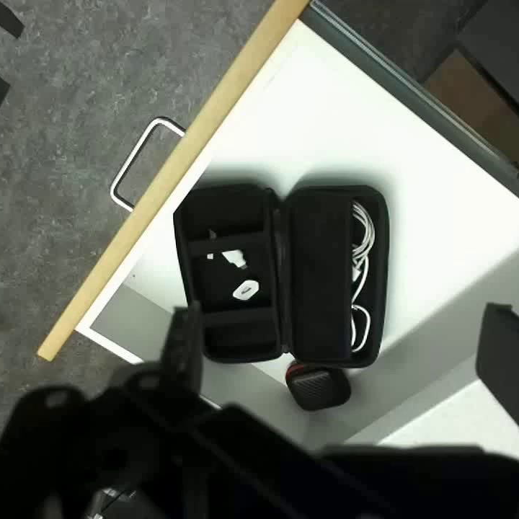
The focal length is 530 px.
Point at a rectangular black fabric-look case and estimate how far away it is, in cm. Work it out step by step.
Position in the image: (296, 235)
Endpoints: (181, 274), (386, 277)
Span in pixels = √((386 - 181)² + (277 - 274)²) = 205 px
Actual span ≈ 22.3 cm
Depth = focal length · actual span / span in pixels = 530 · 22.3 / 205 = 57.7 cm
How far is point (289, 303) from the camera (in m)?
0.599
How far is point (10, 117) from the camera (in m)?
1.326
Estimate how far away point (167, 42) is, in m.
1.171
